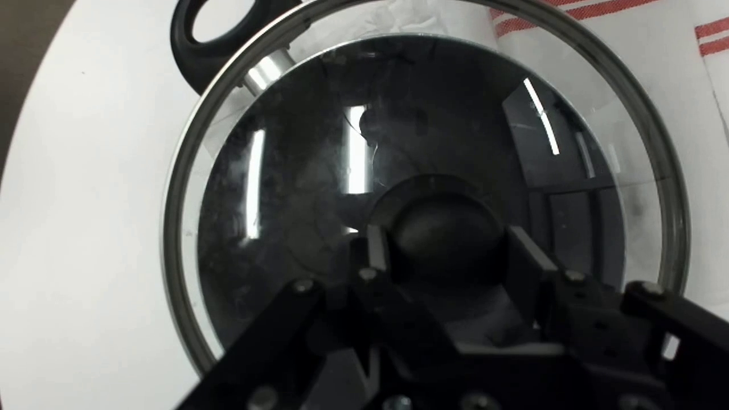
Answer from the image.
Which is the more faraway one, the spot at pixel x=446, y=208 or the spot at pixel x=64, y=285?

The spot at pixel x=64, y=285.

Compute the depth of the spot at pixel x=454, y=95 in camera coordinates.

~20.5cm.

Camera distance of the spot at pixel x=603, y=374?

~8.0cm.

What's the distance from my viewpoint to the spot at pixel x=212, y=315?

~20.5cm.

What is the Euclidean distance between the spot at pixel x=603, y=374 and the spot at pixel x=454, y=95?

~15.2cm.

